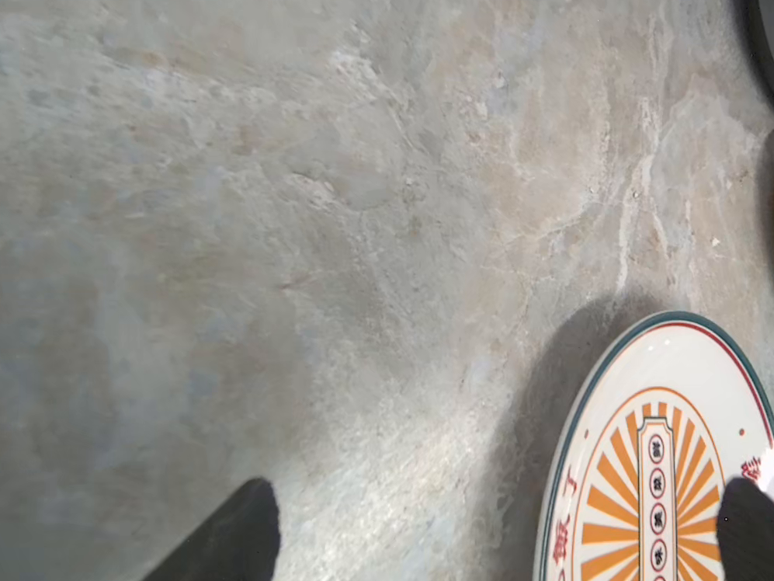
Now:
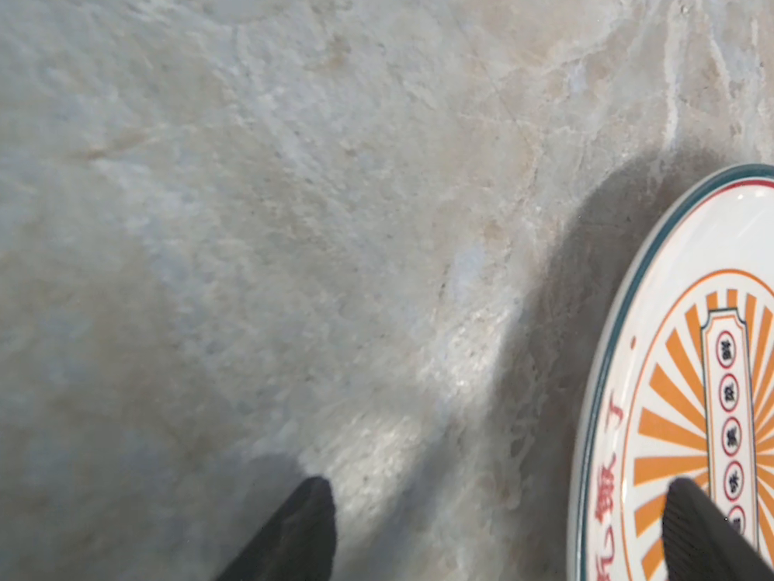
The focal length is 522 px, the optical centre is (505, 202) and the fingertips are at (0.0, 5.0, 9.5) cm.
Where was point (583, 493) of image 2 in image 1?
[545, 541]
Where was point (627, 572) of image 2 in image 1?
out of view
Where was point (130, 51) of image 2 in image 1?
[308, 227]
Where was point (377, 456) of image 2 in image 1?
[413, 493]
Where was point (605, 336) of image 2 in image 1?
[567, 426]
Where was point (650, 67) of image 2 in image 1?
[609, 235]
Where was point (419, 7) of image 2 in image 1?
[463, 198]
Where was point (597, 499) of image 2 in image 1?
[555, 546]
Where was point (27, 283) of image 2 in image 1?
[245, 358]
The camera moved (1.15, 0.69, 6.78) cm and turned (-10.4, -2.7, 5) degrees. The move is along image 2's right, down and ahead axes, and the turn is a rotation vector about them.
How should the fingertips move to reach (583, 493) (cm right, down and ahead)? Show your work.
In image 1: (545, 541)
Lens distortion: small, but non-square pixels can throw off triangulation
Depth ~ 11.2 cm
Right of the camera ~ 1.7 cm
Down from the camera ~ 5.9 cm
Offset = (right, down, depth) - fingertips = (1.7, 5.9, 11.2) - (0.0, 5.0, 9.5) = (1.7, 0.9, 1.7) cm
Would closing now pinch that exact spot? maybe
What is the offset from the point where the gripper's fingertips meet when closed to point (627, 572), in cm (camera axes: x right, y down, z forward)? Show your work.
In image 1: out of view, so can't triangulate
Depth ~ 13.3 cm
Right of the camera ~ 3.1 cm
Down from the camera ~ 8.8 cm
Offset = (right, down, depth) - fingertips = (3.1, 8.8, 13.3) - (0.0, 5.0, 9.5) = (3.1, 3.8, 3.8) cm
Would closing now pinch that exact spot? no
